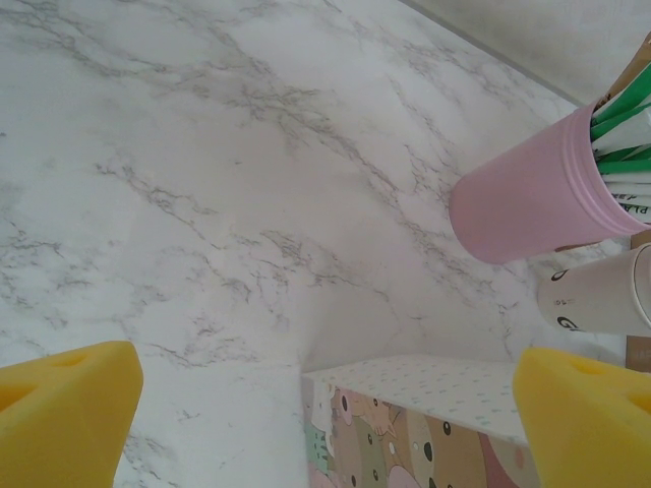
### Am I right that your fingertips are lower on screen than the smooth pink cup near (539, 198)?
Yes.

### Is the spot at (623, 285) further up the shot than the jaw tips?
Yes.

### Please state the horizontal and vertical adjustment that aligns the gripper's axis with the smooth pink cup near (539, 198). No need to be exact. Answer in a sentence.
Aligning the claw with the smooth pink cup near (539, 198) in the gripper frame takes 7 inches right and 2 inches down.

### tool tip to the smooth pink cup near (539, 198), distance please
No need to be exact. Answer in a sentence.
The gap from the gripper tips to the smooth pink cup near (539, 198) is around 12 inches.

